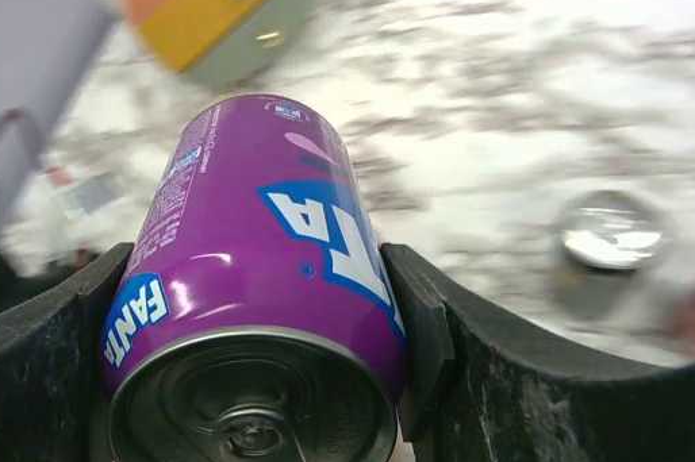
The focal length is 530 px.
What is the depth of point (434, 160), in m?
0.550
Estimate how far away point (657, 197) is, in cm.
46.0
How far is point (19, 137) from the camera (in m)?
0.767
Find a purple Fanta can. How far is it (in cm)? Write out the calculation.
Pixel: (258, 214)
Endpoints: (115, 295), (399, 314)
Span in pixels = √((399 - 115)² + (314 - 295)²) = 285 px
True span ≈ 5.6 cm
Depth = focal length × true span / span in pixels = 530 × 5.6 / 285 = 10.4 cm
